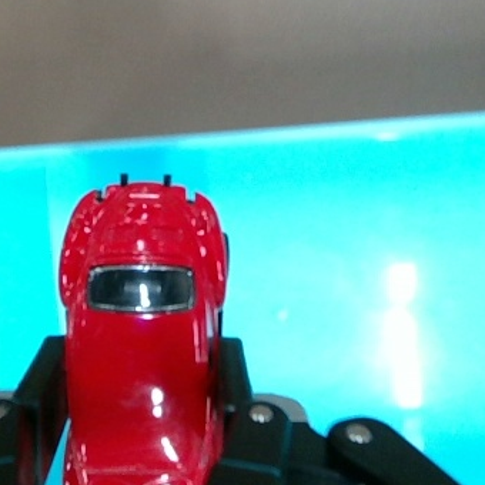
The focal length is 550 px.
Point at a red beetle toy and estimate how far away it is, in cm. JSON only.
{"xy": [143, 353], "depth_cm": 13.2}
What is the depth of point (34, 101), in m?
0.348
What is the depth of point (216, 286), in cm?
14.5
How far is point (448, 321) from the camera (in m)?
0.331
